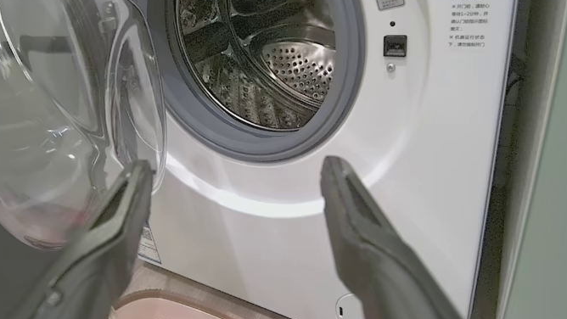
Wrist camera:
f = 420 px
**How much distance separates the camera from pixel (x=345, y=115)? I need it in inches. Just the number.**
19.4

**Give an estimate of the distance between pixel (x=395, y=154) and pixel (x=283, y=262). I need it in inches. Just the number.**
10.4

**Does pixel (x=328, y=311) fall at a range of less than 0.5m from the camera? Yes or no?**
no

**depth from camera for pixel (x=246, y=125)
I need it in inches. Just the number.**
24.5

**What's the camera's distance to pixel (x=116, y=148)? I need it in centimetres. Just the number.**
36.6

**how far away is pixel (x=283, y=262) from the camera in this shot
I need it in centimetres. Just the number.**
64.2

